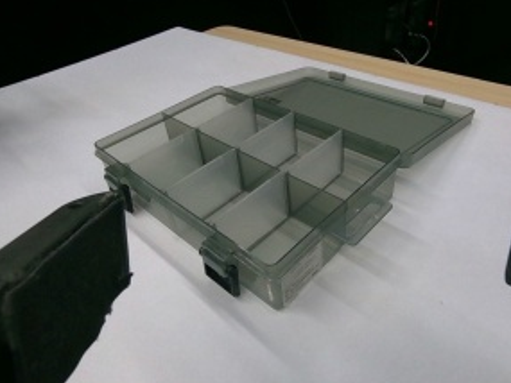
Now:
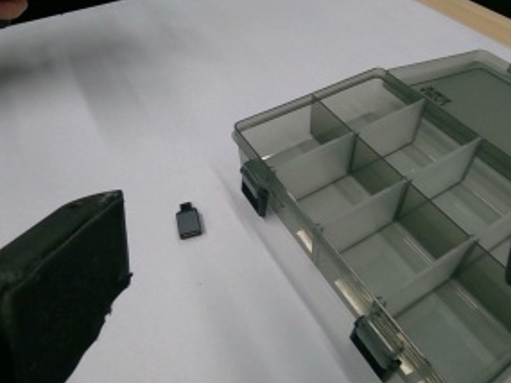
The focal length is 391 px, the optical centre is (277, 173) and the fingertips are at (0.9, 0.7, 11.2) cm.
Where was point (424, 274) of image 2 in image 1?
[243, 202]
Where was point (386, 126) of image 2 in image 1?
[224, 121]
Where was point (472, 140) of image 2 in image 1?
[286, 115]
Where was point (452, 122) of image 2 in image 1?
[278, 111]
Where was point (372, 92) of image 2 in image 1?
[217, 105]
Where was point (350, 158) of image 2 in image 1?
[200, 151]
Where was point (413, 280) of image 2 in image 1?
[233, 207]
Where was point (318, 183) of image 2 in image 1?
[177, 177]
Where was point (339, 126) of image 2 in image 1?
[187, 129]
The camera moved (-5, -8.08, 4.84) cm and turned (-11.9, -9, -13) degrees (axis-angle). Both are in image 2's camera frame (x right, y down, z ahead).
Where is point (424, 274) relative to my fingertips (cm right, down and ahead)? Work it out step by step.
Same point in image 1: (243, 202)
Lens distortion: small
Without the rotation = (243, 202) rotated by (11.9, 9, 13) degrees = (308, 120)
Shift in y = 120 - 274 = -154 px
Pixels from centre = 120 - 173 = -53 px
Depth = (focal length · move down - pixels from centre · move ahead) / shift = (391 · (-8.08) - (-53) · 4.84) / (-154) = (-3159.28 - (-256.52)) / (-154) = -2902.76 / (-154) = 18.8 cm
Right of the camera = (x - centre x) · depth / focal length = (424 - 277) · 18.8 / 391 = 7.1 cm
Down from the camera = (y - centre y) · depth / focal length = (274 - 173) · 18.8 / 391 = 4.9 cm
Offset = (right, down, depth) - fingertips = (7.1, 4.9, 18.8) - (0.9, 0.7, 11.2) = (6.2, 4.2, 7.6) cm
Between the fingers? no
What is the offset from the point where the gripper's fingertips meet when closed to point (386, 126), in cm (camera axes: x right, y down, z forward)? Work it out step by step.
Same point in image 1: (224, 121)
Lens distortion: small
Without the rotation = (224, 121) rotated by (11.9, 9, 13) degrees = (307, 32)
Shift in y = 32 - 126 = -94 px
Pixels from centre = 32 - 173 = -141 px
Depth = (focal length · move down - pixels from centre · move ahead) / shift = (391 · (-8.08) - (-141) · 4.84) / (-94) = (-3159.28 - (-682.44)) / (-94) = -2476.84 / (-94) = 26.3 cm
Right of the camera = (x - centre x) · depth / focal length = (386 - 277) · 26.3 / 391 = 7.3 cm
Down from the camera = (y - centre y) · depth / focal length = (126 - 173) · 26.3 / 391 = -3.2 cm
Offset = (right, down, depth) - fingertips = (7.3, -3.2, 26.3) - (0.9, 0.7, 11.2) = (6.4, -3.9, 15.1) cm
Between the fingers? no
